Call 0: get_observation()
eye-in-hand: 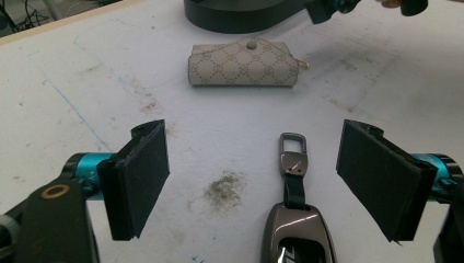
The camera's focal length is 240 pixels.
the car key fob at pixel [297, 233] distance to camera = 5.4 inches
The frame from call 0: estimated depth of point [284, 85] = 9.8 inches
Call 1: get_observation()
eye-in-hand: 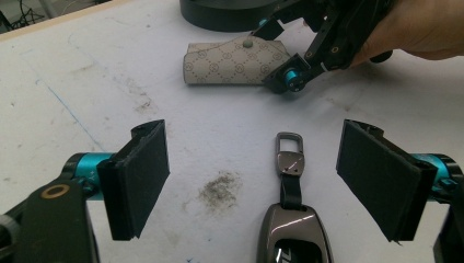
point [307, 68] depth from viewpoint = 8.1 inches
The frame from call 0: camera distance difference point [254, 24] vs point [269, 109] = 3.4 inches
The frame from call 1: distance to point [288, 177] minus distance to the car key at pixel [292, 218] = 1.1 inches
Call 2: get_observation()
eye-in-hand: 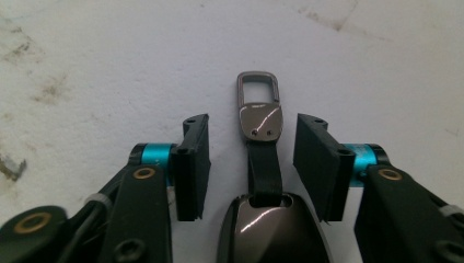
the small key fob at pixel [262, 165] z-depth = 3.9 inches
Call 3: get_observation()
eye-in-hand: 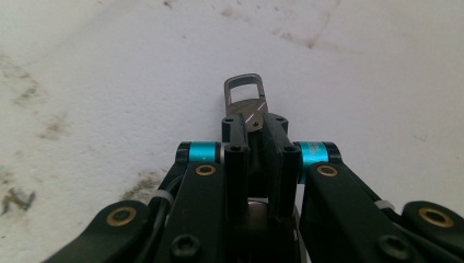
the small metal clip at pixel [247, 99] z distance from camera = 5.0 inches
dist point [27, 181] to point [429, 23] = 10.9 inches
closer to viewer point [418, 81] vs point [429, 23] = point [418, 81]
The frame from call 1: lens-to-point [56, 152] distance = 7.4 inches
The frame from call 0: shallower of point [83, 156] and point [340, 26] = point [83, 156]
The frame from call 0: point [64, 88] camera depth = 9.6 inches
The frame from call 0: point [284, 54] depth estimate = 9.3 inches
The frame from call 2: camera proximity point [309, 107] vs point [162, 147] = point [162, 147]
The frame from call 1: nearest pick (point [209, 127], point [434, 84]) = point [209, 127]
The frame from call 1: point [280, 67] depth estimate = 8.5 inches
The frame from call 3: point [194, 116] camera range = 5.6 inches
